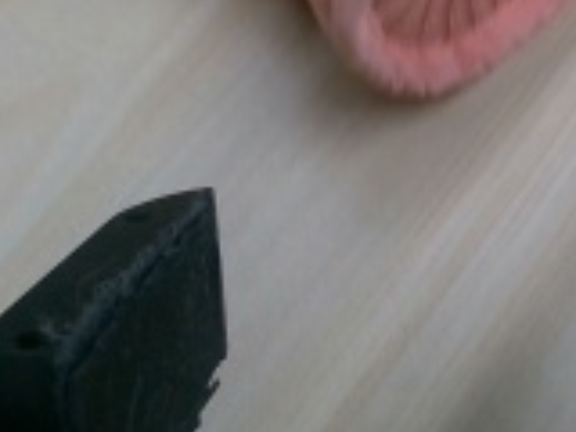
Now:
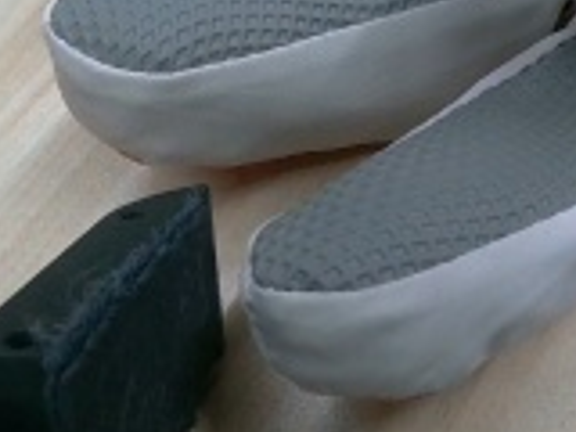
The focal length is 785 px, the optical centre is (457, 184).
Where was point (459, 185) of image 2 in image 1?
moved
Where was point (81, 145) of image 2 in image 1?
hidden
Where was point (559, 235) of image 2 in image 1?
moved
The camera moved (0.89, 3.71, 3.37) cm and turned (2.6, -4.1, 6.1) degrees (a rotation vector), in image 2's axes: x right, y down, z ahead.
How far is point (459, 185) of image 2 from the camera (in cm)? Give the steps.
Match in image 1: it moved, so can't triangulate
Depth by eye ≈ 8.7 cm
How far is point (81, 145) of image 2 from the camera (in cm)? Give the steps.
Match in image 1: hidden, so can't triangulate
Depth by eye ≈ 11.7 cm
